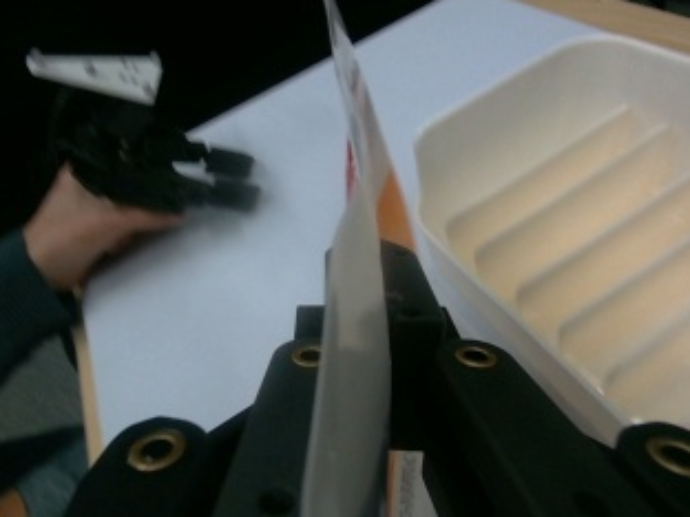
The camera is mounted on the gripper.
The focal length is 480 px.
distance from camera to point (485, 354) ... 3.0 inches
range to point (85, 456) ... 14.9 inches
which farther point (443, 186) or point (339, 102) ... point (339, 102)
